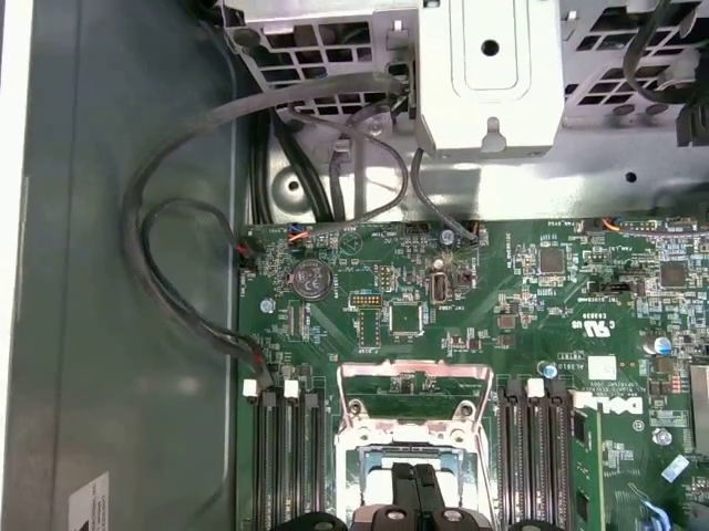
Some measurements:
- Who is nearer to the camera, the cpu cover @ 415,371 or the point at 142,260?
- The point at 142,260.
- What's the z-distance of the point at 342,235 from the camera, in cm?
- About 23.3 cm.
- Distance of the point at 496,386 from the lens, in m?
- Roughly 0.218 m.
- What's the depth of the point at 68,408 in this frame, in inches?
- Close to 4.6 in.
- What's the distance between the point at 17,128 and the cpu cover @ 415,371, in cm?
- Estimated: 18.5 cm.
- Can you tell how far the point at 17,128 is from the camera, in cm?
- 9.1 cm.
